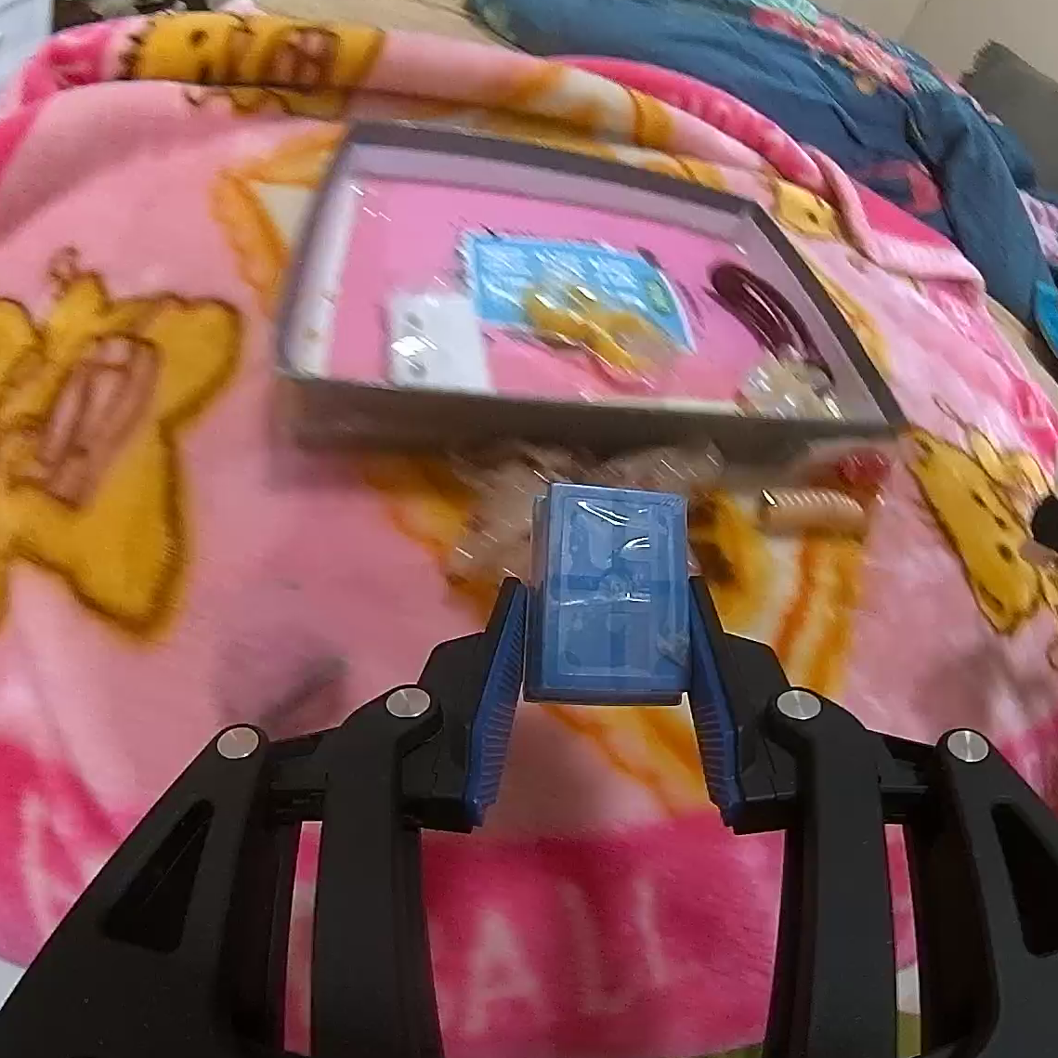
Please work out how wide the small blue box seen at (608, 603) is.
2.9 centimetres

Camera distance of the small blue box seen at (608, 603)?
10.1 centimetres

